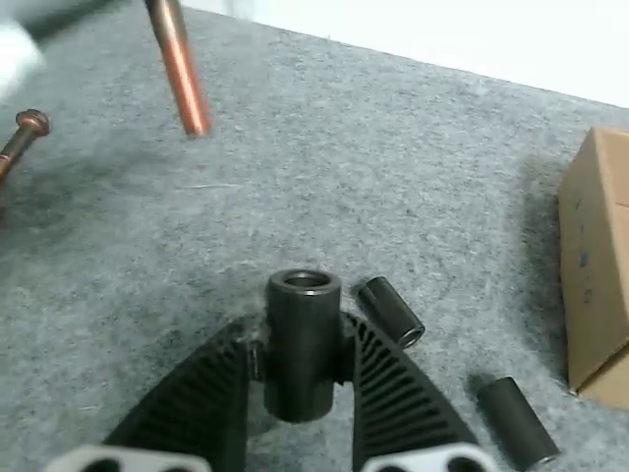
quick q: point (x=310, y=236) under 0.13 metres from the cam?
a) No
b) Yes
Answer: a
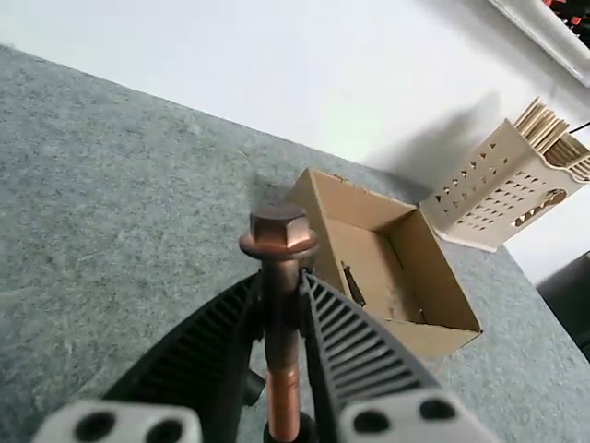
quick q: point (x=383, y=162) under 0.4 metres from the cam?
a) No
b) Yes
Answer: a
